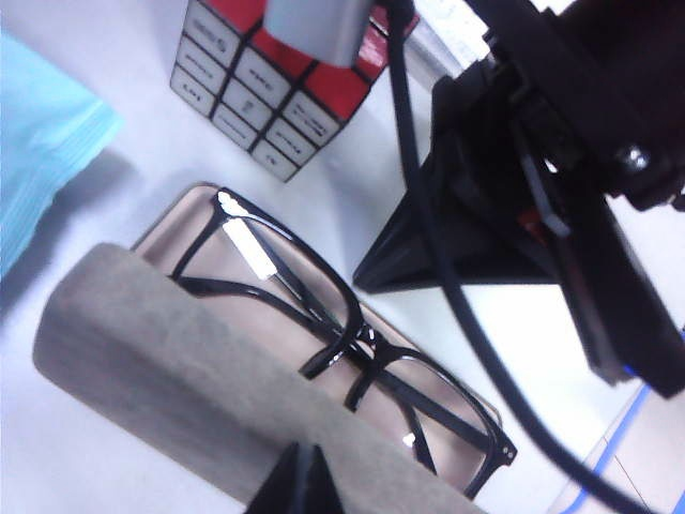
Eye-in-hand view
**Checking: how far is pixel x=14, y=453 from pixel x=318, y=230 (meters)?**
~0.126 meters

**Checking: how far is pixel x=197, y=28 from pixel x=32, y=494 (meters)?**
~0.150 meters

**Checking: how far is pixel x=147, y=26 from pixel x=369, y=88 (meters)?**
~0.096 meters

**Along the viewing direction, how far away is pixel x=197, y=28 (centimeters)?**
~14.6 centimeters

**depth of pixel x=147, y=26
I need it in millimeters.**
~186 millimeters

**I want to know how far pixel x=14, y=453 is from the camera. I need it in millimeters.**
~148 millimeters

